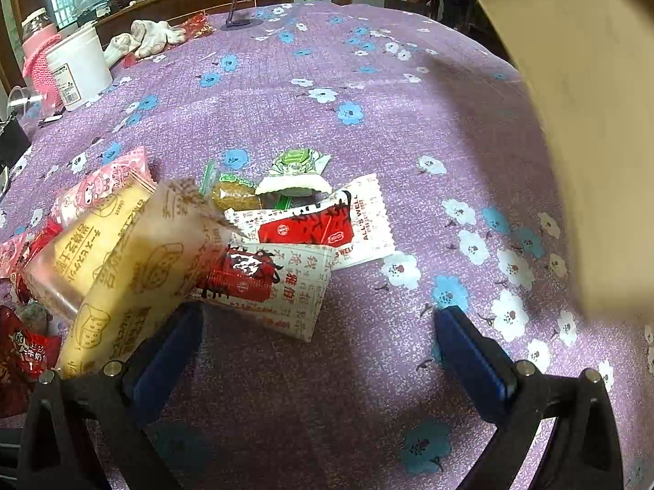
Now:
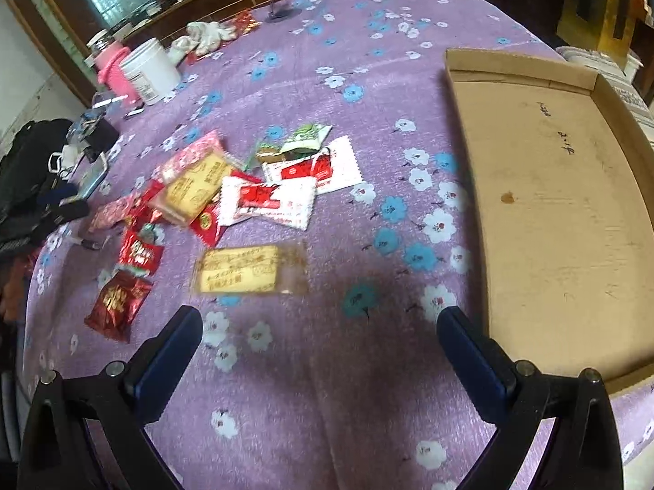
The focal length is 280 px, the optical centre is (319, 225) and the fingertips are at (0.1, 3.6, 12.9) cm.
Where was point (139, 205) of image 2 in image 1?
[26, 259]
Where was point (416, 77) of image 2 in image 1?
[426, 103]
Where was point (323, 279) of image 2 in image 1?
[361, 426]
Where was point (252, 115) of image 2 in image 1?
[199, 130]
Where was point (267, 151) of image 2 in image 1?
[233, 190]
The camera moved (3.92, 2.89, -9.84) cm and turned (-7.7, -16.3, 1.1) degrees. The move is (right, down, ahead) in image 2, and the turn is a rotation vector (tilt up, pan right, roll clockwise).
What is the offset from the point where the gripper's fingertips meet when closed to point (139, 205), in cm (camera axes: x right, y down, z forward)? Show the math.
Same point in image 1: (26, 259)
Lens distortion: too large to triangulate
Depth ≈ 25.3 cm
Right of the camera ≈ -19.2 cm
Down from the camera ≈ -2.1 cm
Offset = (right, down, depth) − fingertips = (-19.2, -2.1, 25.3) − (0.1, 3.6, 12.9) = (-19.3, -5.7, 12.4) cm
If I closed now, would that point be between the fingertips? no
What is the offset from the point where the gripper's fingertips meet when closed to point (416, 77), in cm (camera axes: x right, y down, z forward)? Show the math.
Same point in image 1: (426, 103)
Lens distortion: large, but it mostly cancels out here
Without the rotation = (426, 103) rotated by (7.7, 16.3, -1.1) degrees = (543, 23)
Disparity in x = 543 − 416 = 127 px
Pixels from centre = 543 − 319 = 224 px
Depth = (focal length × move right − pixels from centre × move ahead) ÷ disparity = (280 × 3.92 − 224 × (-9.84)) ÷ 127 = (1097.6 − (-2204.16)) ÷ 127 = 3301.76 ÷ 127 = 26.0 cm
Right of the camera ≈ 10.5 cm
Down from the camera ≈ -16.1 cm
Offset = (right, down, depth) − fingertips = (10.5, -16.1, 26.0) − (0.1, 3.6, 12.9) = (10.4, -19.7, 13.1) cm
If I closed now, would that point be between the fingertips? no
